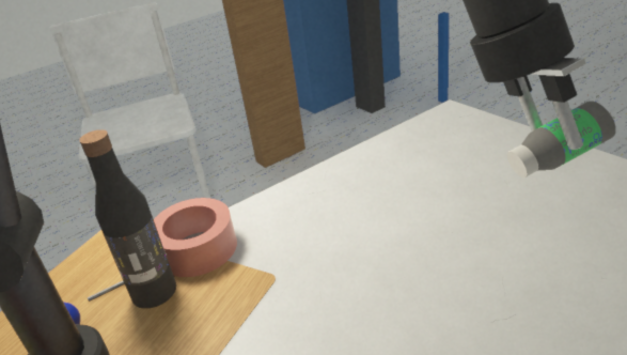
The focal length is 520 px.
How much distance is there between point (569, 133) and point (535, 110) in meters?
0.06

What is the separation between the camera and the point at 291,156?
101.60 inches

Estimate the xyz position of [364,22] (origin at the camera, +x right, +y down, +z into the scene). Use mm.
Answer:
(251, -763, 2592)

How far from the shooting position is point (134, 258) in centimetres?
60.0

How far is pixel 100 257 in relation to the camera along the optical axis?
29.25 inches

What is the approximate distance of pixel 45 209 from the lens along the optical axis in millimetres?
2450

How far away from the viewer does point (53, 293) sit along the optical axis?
50.8cm

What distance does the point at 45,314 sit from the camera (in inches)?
19.61

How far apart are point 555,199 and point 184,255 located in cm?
50.7

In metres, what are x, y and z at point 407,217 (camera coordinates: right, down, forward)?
(0.131, 0.056, 0.740)

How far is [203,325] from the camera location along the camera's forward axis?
2.004 feet

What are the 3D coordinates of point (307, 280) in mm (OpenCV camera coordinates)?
(-9, 130, 657)

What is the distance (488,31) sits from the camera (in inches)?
19.00

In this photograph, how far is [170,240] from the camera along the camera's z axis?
0.68 meters
